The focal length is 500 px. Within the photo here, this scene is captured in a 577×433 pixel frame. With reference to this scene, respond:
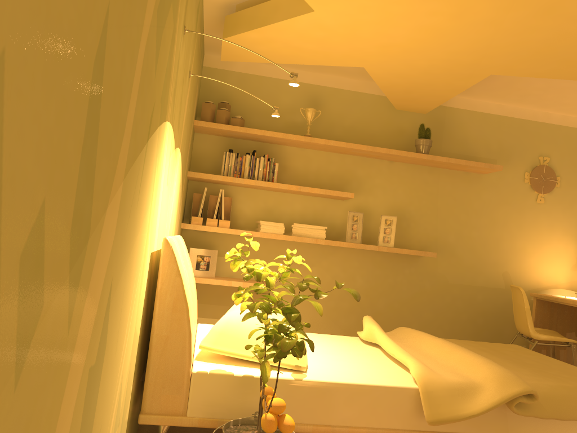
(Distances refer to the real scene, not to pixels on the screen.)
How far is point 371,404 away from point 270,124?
273 centimetres

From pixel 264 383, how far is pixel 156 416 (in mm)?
484

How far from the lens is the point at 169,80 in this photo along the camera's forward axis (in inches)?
72.7

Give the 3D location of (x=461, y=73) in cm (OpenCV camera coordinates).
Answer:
(114, -94, 329)

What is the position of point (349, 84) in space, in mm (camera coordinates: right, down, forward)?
(530, -1156, 4370)

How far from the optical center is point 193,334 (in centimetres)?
219

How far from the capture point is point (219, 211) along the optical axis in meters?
4.16

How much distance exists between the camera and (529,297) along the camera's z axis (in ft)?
15.0

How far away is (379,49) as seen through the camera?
9.98ft

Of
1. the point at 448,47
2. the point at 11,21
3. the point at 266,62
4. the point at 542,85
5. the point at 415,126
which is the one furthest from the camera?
the point at 415,126

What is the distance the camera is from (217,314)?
4.13 metres

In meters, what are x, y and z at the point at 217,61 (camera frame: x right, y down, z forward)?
(-0.59, -1.30, 4.19)

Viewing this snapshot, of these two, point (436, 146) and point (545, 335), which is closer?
point (545, 335)

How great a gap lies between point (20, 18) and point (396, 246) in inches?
162

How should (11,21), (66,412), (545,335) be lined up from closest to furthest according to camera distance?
(11,21)
(66,412)
(545,335)

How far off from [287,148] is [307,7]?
1.68 meters

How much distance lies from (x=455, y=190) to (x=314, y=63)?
189cm

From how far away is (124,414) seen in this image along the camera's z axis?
1.72 m

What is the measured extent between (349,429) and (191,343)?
2.41ft

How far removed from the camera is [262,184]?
3919 millimetres

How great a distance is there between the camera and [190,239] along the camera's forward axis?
411 centimetres

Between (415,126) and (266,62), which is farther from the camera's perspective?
(415,126)

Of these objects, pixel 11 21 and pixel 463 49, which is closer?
pixel 11 21
